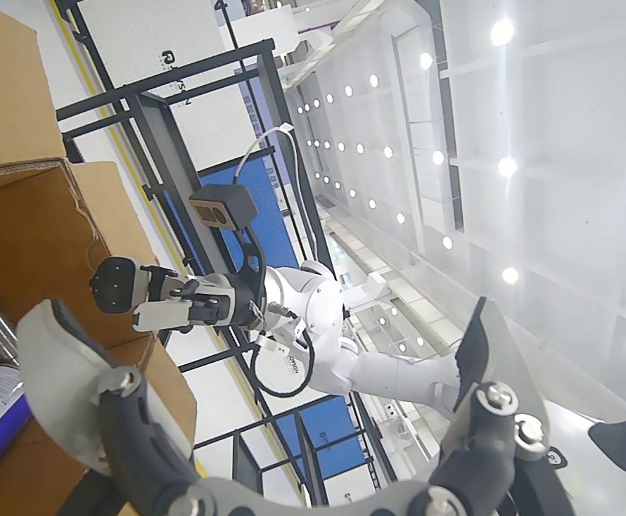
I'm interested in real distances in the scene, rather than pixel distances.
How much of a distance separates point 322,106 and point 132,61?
17.363 ft

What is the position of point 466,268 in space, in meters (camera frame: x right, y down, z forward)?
(2.720, 0.192, 5.923)

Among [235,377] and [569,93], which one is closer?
[235,377]

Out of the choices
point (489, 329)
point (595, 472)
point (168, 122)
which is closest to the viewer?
point (489, 329)

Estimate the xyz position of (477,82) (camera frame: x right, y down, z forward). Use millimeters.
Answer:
(2213, -2364, 4632)

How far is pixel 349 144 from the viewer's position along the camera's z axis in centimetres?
730.5

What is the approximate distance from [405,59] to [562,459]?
610.4cm

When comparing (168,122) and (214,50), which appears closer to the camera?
(168,122)

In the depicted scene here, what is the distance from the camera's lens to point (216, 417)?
2.53m

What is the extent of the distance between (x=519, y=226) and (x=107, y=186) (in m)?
5.44

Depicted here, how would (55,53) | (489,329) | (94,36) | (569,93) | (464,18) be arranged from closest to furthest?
(489,329) < (55,53) < (94,36) < (569,93) < (464,18)

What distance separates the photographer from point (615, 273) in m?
3.97

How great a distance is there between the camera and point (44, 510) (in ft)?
0.68

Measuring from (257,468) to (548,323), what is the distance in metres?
5.02

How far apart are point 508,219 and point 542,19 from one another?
2.42 m

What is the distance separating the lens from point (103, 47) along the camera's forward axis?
248.6cm

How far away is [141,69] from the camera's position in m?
2.57

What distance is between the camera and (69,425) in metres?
0.08

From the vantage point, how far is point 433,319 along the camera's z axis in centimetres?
626.3

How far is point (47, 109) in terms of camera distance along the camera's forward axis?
1.029ft

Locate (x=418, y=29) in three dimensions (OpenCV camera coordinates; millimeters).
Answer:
(1531, -3309, 5015)

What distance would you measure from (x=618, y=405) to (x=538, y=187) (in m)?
3.18
